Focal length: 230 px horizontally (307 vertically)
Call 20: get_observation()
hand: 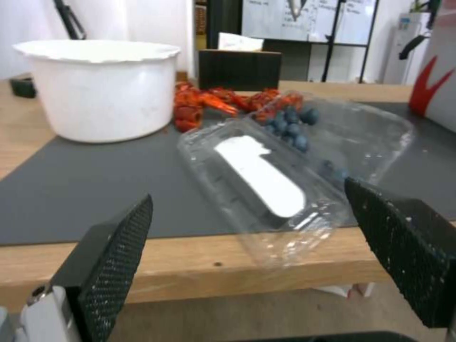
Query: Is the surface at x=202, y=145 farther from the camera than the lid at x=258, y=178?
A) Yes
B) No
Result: A) Yes
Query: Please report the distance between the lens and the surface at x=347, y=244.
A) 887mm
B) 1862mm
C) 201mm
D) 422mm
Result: C) 201mm
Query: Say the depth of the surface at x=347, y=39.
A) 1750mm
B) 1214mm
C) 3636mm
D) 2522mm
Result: D) 2522mm
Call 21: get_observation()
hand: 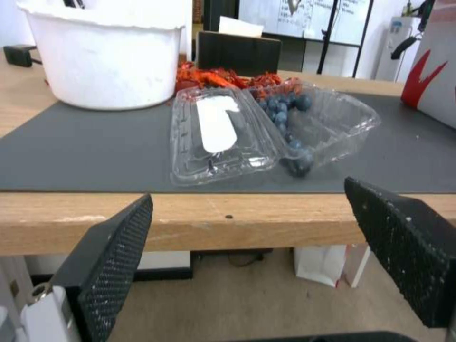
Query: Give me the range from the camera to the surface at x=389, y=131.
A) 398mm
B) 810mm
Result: A) 398mm
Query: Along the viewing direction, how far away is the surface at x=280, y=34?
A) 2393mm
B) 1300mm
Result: A) 2393mm
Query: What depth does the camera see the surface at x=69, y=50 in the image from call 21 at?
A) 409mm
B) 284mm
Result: B) 284mm
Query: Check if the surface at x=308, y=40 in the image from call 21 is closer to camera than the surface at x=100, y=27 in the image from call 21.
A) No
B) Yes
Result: A) No
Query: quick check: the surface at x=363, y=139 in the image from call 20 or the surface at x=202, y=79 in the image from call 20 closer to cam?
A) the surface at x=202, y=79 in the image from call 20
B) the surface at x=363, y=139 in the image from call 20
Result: B) the surface at x=363, y=139 in the image from call 20
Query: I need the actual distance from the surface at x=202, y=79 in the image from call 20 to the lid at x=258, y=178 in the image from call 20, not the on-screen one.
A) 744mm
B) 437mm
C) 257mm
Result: B) 437mm
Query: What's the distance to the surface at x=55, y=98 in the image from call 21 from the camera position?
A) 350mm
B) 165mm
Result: A) 350mm
